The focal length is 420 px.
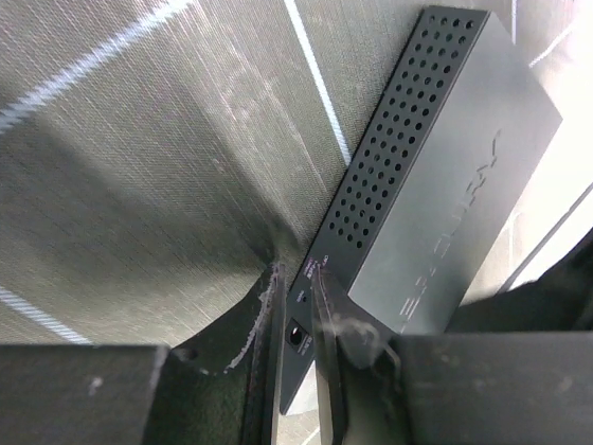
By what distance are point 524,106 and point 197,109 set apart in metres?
0.14

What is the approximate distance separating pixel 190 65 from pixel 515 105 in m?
0.13

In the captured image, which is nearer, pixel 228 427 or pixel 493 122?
pixel 228 427

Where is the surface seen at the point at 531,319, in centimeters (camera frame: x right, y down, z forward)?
(10.3, 4.3, 17.8)

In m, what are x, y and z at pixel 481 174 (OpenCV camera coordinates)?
(0.077, -0.020, 0.171)

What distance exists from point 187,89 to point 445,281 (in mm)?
142

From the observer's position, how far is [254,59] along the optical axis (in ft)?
0.38

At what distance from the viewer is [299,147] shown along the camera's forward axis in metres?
0.14

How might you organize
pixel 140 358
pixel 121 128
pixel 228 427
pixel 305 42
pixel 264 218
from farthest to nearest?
pixel 264 218
pixel 305 42
pixel 121 128
pixel 228 427
pixel 140 358

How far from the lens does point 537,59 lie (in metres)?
0.21

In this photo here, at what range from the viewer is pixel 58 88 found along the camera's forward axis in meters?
0.09

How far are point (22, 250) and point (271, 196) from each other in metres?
0.07

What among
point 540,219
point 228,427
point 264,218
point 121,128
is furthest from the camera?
point 540,219

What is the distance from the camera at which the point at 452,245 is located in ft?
0.59

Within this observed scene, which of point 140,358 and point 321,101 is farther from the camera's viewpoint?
point 321,101

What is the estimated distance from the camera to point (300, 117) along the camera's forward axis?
13.4 cm

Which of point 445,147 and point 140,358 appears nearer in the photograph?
point 140,358

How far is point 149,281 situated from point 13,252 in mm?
37

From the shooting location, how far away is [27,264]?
103 millimetres

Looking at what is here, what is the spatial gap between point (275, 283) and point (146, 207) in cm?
4.3

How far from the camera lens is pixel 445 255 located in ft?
0.59

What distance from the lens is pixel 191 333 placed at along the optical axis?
0.479 ft

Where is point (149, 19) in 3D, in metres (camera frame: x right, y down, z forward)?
(-0.034, -0.047, 0.096)
